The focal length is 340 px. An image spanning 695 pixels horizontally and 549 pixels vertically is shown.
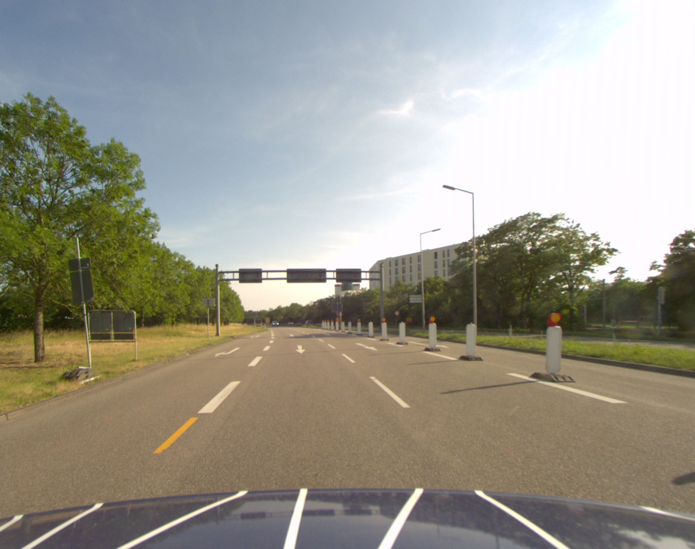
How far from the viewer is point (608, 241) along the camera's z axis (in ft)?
113

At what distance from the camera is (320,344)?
70.2 feet

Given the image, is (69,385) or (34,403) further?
(69,385)

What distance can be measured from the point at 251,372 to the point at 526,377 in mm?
7746

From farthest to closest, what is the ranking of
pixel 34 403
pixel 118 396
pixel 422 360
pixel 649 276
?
pixel 649 276
pixel 422 360
pixel 118 396
pixel 34 403

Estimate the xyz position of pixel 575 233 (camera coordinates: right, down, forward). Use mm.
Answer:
(21080, -3592, 36179)

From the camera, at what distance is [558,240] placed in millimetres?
37663

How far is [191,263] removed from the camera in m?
43.5

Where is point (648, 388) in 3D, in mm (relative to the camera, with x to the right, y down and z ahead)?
(6149, 2422, 7709)

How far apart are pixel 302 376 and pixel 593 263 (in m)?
36.7

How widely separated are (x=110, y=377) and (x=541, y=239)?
1694 inches

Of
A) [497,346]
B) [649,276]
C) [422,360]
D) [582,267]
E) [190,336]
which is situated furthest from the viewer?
[649,276]

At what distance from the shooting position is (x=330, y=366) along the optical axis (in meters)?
11.6

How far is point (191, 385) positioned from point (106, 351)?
11.7 m

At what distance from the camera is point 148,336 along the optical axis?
971 inches

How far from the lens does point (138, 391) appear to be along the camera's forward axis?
7773mm

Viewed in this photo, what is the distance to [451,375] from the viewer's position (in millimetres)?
9378

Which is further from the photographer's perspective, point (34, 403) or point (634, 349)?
point (634, 349)

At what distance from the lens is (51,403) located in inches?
242

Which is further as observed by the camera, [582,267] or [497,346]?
[582,267]

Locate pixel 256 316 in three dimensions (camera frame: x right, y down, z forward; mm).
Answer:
(-13086, 5892, 46176)

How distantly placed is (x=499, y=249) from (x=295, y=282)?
24146 millimetres

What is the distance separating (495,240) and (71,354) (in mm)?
37992
